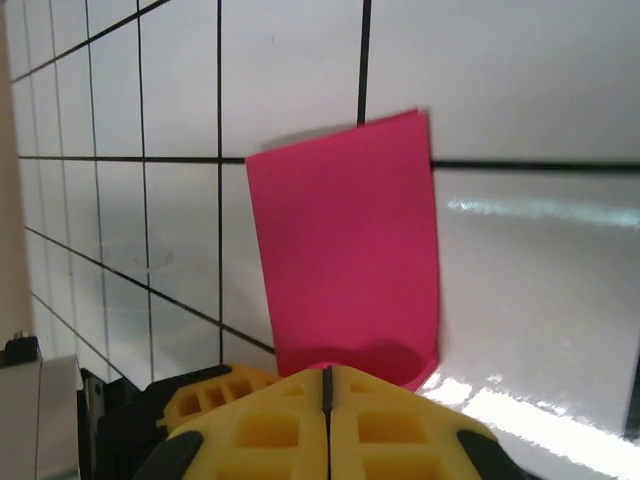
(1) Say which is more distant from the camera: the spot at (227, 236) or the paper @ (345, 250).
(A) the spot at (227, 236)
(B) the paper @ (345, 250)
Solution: (A)
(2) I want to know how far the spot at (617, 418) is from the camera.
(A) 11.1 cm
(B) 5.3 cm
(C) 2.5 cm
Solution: (A)
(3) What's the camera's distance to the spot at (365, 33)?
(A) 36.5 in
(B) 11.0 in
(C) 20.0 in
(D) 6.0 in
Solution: (D)
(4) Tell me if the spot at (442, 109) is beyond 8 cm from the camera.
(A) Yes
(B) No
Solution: (A)
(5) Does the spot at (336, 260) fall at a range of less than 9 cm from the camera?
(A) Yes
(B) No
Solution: (B)
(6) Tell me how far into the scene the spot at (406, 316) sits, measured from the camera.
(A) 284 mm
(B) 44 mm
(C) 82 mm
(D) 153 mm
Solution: (D)
